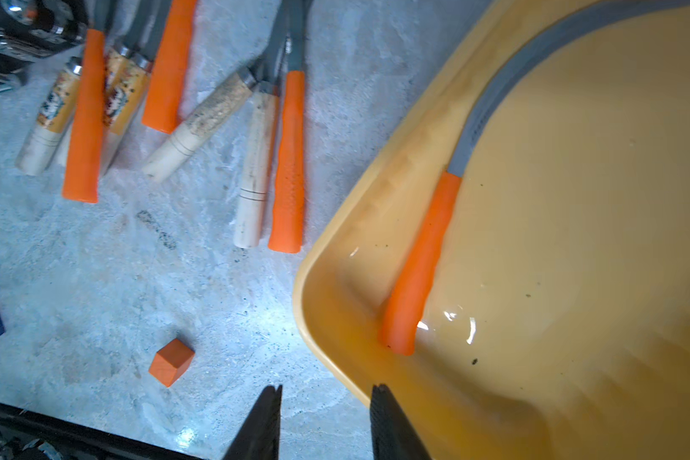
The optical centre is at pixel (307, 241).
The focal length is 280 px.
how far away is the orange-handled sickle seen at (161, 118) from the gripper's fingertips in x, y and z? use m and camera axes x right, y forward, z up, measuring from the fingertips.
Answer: (-0.147, 0.168, 0.154)
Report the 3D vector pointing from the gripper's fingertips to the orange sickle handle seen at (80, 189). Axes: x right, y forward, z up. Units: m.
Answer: (-0.218, 0.162, 0.092)
